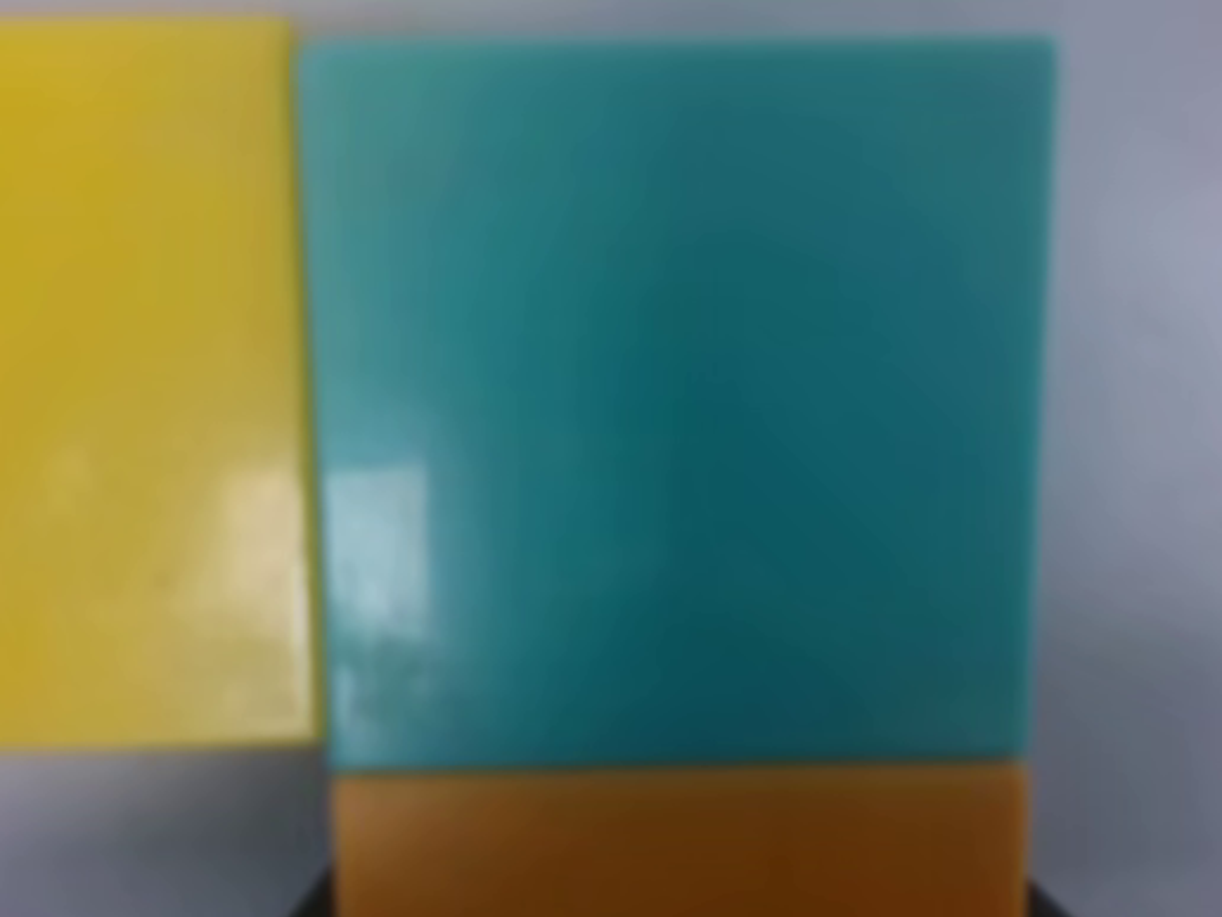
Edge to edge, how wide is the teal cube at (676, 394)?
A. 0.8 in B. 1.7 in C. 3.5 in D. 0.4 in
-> B. 1.7 in
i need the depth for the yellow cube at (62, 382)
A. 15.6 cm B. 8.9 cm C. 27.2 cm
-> B. 8.9 cm
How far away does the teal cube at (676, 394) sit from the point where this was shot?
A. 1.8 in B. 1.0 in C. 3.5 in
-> C. 3.5 in
